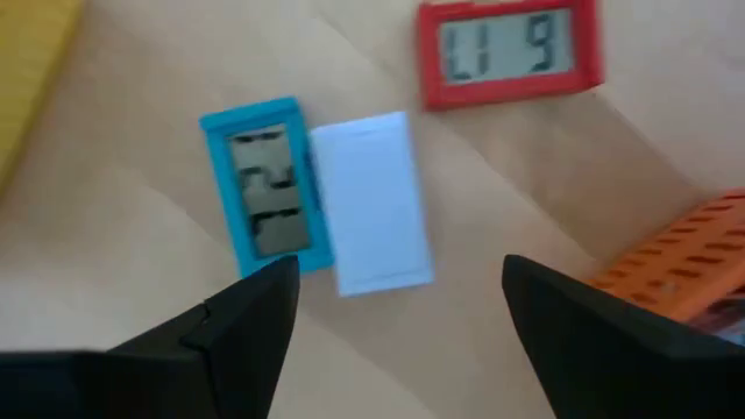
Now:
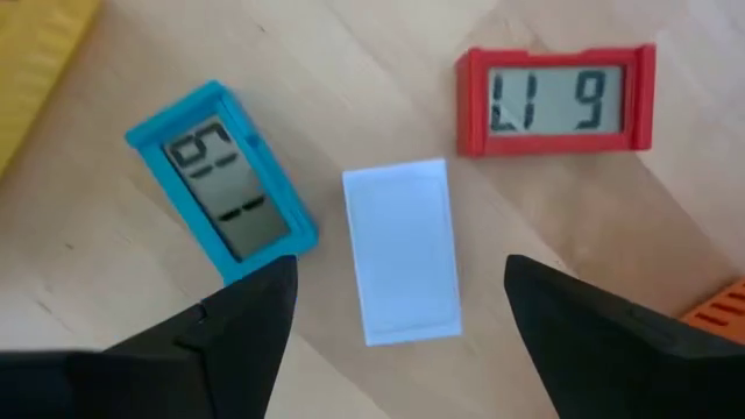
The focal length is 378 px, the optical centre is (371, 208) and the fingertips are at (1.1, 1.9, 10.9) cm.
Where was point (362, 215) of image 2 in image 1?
[333, 169]
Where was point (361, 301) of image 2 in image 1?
[336, 253]
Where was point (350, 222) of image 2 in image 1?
[323, 178]
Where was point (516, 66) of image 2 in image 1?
[465, 18]
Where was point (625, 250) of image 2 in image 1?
[595, 189]
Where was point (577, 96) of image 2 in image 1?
[528, 40]
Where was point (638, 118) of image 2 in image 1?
[590, 54]
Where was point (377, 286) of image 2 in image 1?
[351, 238]
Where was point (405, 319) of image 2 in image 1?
[379, 268]
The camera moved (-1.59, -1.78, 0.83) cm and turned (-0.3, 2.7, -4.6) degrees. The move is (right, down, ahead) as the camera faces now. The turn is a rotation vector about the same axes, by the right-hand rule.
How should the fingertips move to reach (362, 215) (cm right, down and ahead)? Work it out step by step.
Match in image 1: (333, 169)
Lens distortion: small
Without the rotation = (333, 169) rotated by (0.3, -2.7, 4.6) degrees = (318, 163)
Disparity in y = 163 − 215 = -52 px
Pixels from centre = 163 − 208 = -45 px
Depth = (focal length × move down − pixels from centre × move ahead) / disparity = (378 × (-1.78) − (-45) × 0.83) / (-52) = (-672.84 − (-37.35)) / (-52) = -635.49 / (-52) = 12.2 cm
Right of the camera = (x − centre x) × depth / focal length = (362 − 371) × 12.2 / 378 = -0.3 cm
Down from the camera = (y − centre y) × depth / focal length = (215 − 208) × 12.2 / 378 = 0.2 cm
Offset = (right, down, depth) − fingertips = (-0.3, 0.2, 12.2) − (1.1, 1.9, 10.9) = (-1.4, -1.7, 1.3) cm
Between the fingers? no
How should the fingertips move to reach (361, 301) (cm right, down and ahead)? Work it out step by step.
Match in image 1: (336, 253)
Lens distortion: small
Without the rotation = (336, 253) rotated by (0.3, -2.7, 4.6) degrees = (315, 248)
Disparity in y = 248 − 301 = -53 px
Pixels from centre = 248 − 208 = 40 px
Depth = (focal length × move down − pixels from centre × move ahead) / disparity = (378 × (-1.78) − 40 × 0.83) / (-53) = (-672.84 − 33.2) / (-53) = -706.04 / (-53) = 13.3 cm
Right of the camera = (x − centre x) × depth / focal length = (361 − 371) × 13.3 / 378 = -0.4 cm
Down from the camera = (y − centre y) × depth / focal length = (301 − 208) × 13.3 / 378 = 3.3 cm
Offset = (right, down, depth) − fingertips = (-0.4, 3.3, 13.3) − (1.1, 1.9, 10.9) = (-1.5, 1.4, 2.4) cm
Between the fingers? no
